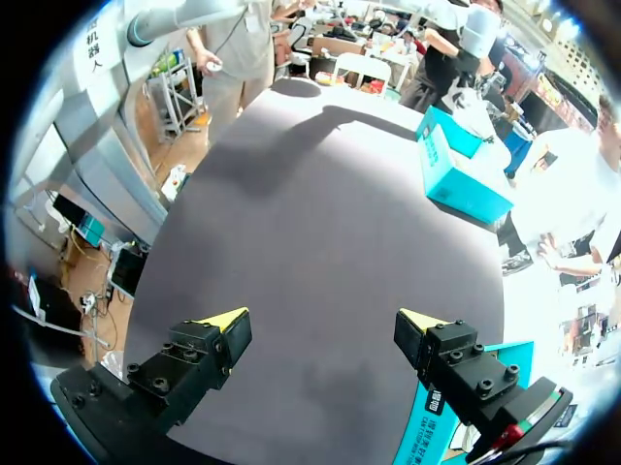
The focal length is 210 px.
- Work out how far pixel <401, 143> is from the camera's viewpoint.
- 62.9 centimetres
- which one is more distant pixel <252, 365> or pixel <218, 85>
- pixel <218, 85>
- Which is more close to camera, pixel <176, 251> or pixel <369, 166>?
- pixel <176, 251>
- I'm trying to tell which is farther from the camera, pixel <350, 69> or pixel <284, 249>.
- pixel <350, 69>
